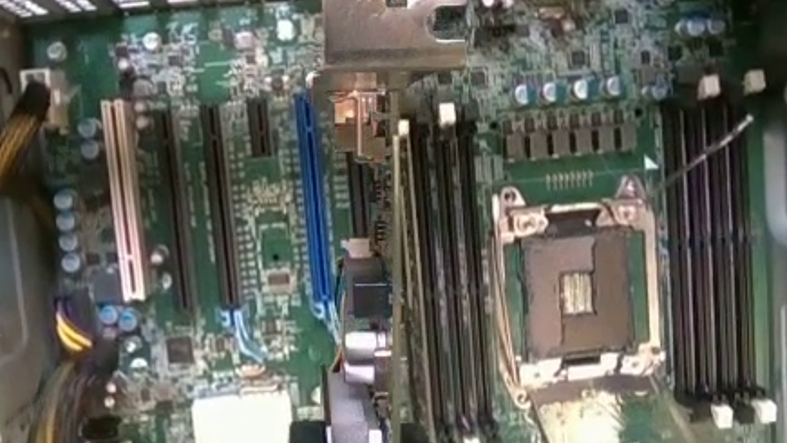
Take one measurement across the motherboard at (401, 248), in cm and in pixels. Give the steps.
True span ≈ 31.7 cm
Endpoints: (57, 263), (762, 233)
Span in pixels = √((762 - 57)² + (263 - 233)²) = 706 px
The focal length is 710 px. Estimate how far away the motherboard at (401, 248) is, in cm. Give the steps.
Distance from the camera = focal length × true span / span in pixels = 710 × 31.7 / 706 = 31.9 cm
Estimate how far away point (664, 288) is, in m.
0.326
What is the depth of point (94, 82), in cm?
31.2
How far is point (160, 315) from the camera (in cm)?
32.1
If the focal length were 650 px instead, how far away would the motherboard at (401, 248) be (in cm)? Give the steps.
Distance from the camera = focal length × true span / span in pixels = 650 × 31.7 / 706 = 29.2 cm
